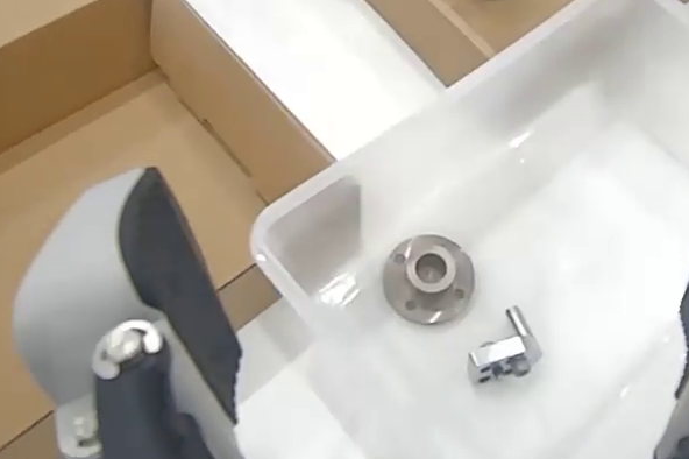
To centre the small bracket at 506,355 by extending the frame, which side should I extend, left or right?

right

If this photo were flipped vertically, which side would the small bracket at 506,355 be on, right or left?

right

